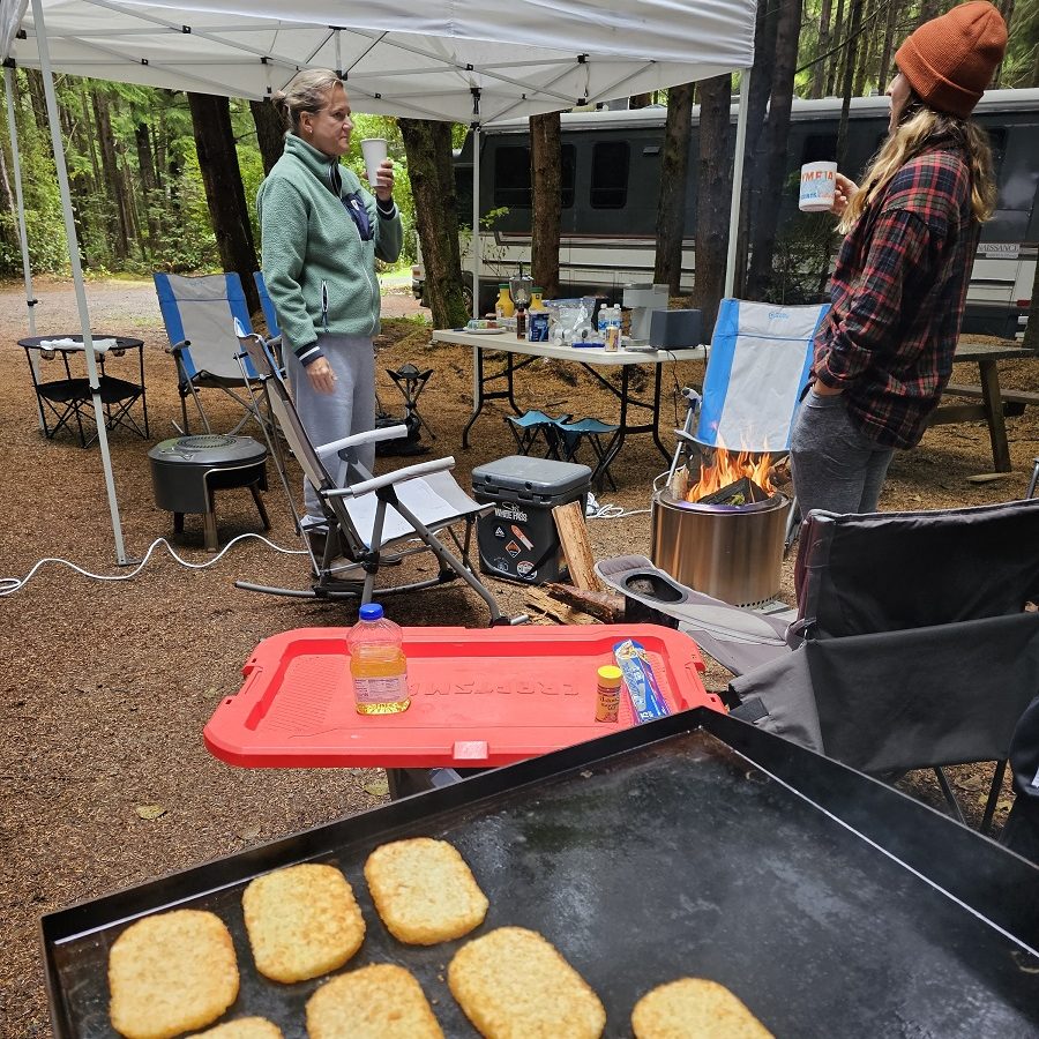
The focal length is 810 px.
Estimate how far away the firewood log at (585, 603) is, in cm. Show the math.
Edge pixels: (545, 590), (625, 613)
Actual size ≈ 31.8 cm
Size in the image = sqrt((625 - 545)^2 + (613 - 590)^2) = 83 px
Distance from the camera = focal length * actual size / size in the image = 810 * 31.8 / 83 = 310.3 cm
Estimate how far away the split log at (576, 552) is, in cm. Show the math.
Edge pixels: (566, 504), (588, 590)
Actual size ≈ 38.6 cm
Size in the image = sqrt((588 - 566)^2 + (590 - 504)^2) = 89 px
Distance from the camera = focal length * actual size / size in the image = 810 * 38.6 / 89 = 351.3 cm
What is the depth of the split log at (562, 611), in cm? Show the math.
Edge pixels: (522, 603), (595, 619)
Actual size ≈ 30.0 cm
Size in the image = sqrt((595 - 522)^2 + (619 - 603)^2) = 75 px
Distance from the camera = focal length * actual size / size in the image = 810 * 30.0 / 75 = 324.0 cm
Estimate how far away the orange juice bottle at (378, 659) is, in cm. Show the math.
Edge pixels: (371, 603), (384, 715)
Actual size ≈ 23.1 cm
Size in the image = sqrt((384 - 371)^2 + (715 - 603)^2) = 113 px
Distance from the camera = focal length * actual size / size in the image = 810 * 23.1 / 113 = 165.6 cm
